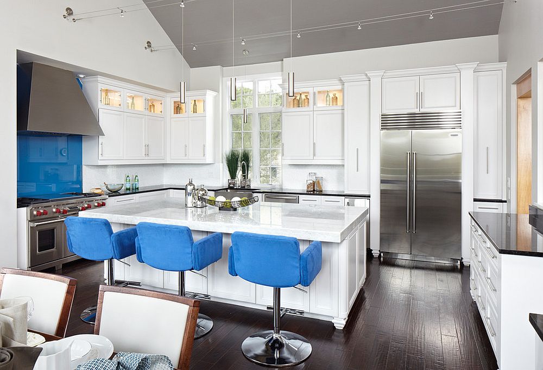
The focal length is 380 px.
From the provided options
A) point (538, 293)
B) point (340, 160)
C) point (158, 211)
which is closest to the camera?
point (538, 293)

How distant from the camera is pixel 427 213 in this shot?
5492 millimetres

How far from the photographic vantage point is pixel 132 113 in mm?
6453

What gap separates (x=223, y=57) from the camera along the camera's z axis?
7316 mm

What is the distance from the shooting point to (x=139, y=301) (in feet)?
5.26

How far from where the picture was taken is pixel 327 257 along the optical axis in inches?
133

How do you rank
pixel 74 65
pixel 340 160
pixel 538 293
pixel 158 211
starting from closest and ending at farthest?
pixel 538 293 < pixel 158 211 < pixel 74 65 < pixel 340 160

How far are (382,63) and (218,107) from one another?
3.14 m

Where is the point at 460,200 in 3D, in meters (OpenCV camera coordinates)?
(2.64, 0.22, 5.38)

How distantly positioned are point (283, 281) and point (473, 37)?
525 centimetres

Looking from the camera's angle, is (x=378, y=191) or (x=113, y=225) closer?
(x=113, y=225)

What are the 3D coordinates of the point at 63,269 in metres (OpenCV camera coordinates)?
(-2.77, 1.13, 5.12)

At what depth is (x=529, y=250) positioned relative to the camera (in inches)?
93.4

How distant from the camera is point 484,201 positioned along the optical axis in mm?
5441

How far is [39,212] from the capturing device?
15.7ft

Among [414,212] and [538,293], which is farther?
[414,212]

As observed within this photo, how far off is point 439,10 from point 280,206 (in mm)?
3753

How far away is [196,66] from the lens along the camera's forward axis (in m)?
7.70

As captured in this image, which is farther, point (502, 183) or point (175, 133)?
point (175, 133)

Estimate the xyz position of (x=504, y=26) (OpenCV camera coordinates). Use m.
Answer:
(3.22, -2.19, 5.32)

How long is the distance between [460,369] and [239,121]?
5897mm

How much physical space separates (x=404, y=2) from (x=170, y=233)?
4659 mm

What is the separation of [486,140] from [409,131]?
3.49ft
